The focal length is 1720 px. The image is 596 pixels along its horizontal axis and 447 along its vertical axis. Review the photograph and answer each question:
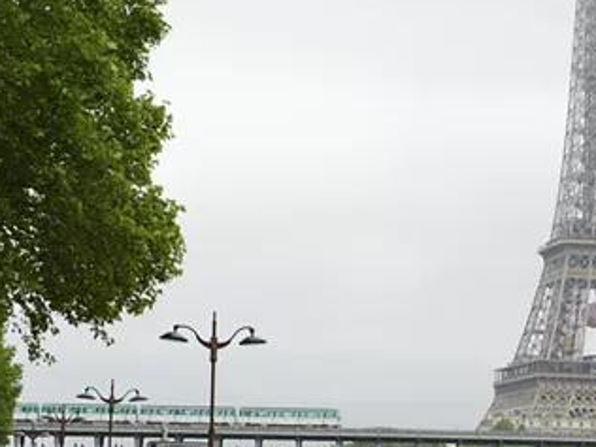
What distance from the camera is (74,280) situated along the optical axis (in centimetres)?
3693

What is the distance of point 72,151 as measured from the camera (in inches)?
1378

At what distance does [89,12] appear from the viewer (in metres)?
35.5

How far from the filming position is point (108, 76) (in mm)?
34317

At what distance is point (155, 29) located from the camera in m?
38.0

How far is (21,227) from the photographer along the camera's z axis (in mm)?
36547

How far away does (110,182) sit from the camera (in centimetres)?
3508

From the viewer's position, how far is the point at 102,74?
1346 inches

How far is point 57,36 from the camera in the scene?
33385 millimetres
